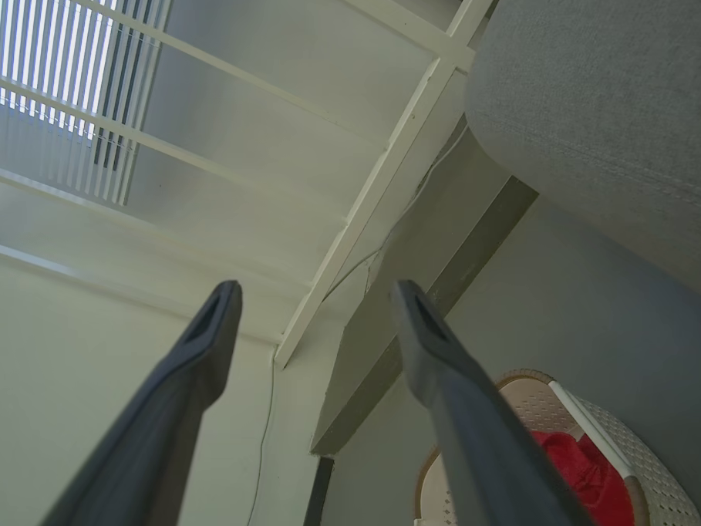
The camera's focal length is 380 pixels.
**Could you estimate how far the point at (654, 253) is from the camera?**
Approx. 25.2 centimeters

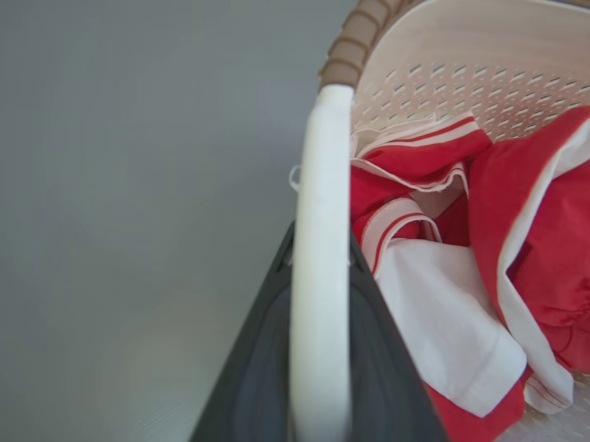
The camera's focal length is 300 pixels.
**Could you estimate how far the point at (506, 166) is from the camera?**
Approx. 16.1 centimeters

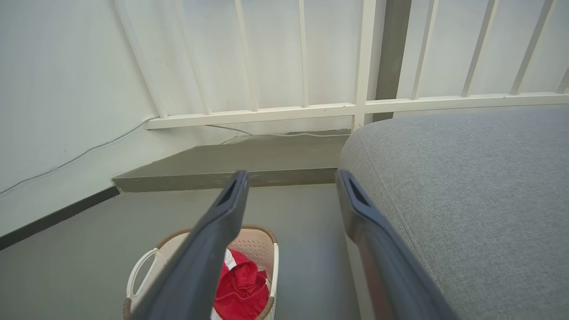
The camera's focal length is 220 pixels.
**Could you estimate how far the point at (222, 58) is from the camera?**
Approx. 97.1 centimeters

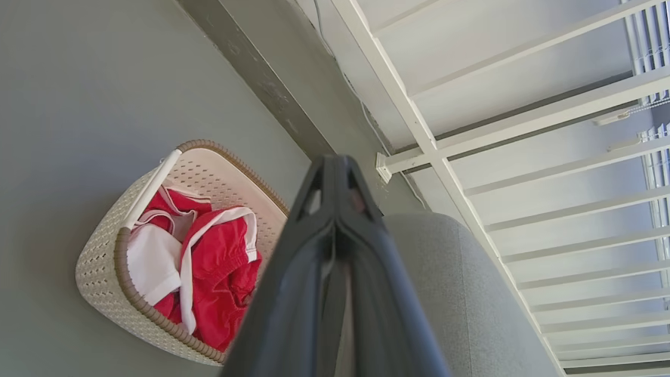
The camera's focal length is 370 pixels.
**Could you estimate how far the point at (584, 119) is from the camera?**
Approx. 95.8 centimeters

